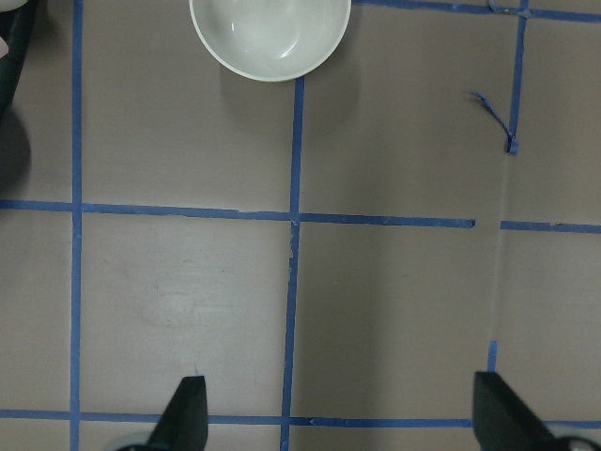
1. I want the one farther from the camera, point (310,54) or point (547,320).
Point (547,320)
2. What's the depth to the white bowl at pixel (270,38)?
464 mm
3. what is distance of point (318,105) to the camera
482 mm
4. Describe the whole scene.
A greyish-tan surface is marked into a grid with blue lines, some of them broken, with a loose blue strand at the upper right. A white bowl is partly in view at the top edge, and a dark object with pale parts is at the upper left. Two dark gripper fingers show at the bottom.
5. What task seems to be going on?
Unclear; possibly reaching for a bowl
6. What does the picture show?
A gripper's view of a greyish-tan surface with a blue grid and a white bowl at the top edge.
